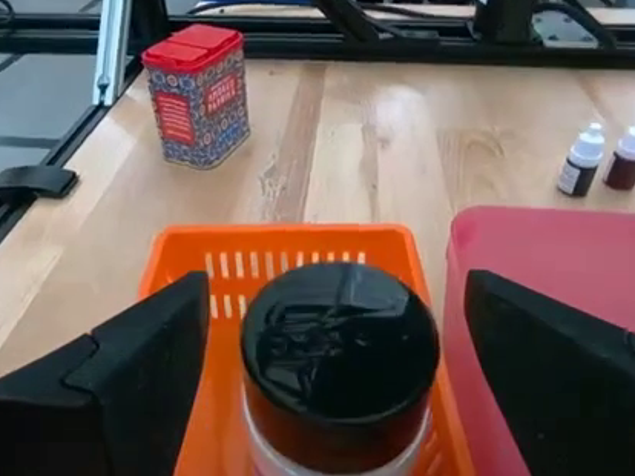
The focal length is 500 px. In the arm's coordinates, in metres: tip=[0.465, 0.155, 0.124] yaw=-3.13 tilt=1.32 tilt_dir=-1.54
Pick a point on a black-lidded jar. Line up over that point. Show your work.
Black-lidded jar: at (341, 352)
Where the gripper would land: (337, 291)
Offset right in the picture ≈ -0.001 m
Offset up in the picture ≈ -0.015 m
Picture right, in the arm's axes = (cos(yaw), sin(yaw)) = (cos(-3.13), sin(-3.13)) = (-1.000, -0.012)
Picture up, in the arm's axes = (-sin(yaw), cos(yaw)) = (0.012, -1.000)
Move = offset right · picture right + offset up · picture up = -0.001 · (-1.000, -0.012) + (-0.015) · (0.012, -1.000) = (0.001, 0.015) m
Goal = tip + move = (0.465, 0.155) + (0.001, 0.015) = (0.466, 0.170) m
Distance to move = √(0.001² + 0.015²) = 0.015 m
Lined up already (within 0.02 m)? 0.015 < 0.02, so yes
